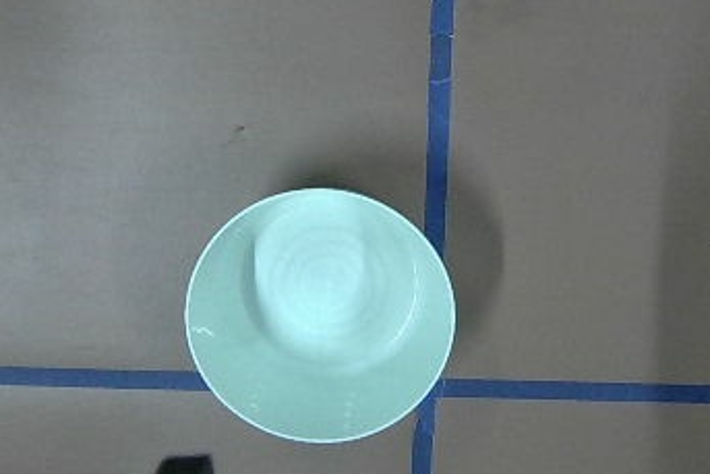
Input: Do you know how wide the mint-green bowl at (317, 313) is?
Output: Probably around 12.0 centimetres.
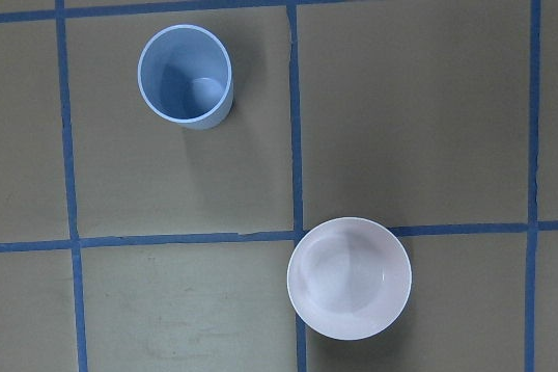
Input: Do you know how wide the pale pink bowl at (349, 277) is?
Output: Probably around 12.2 centimetres.
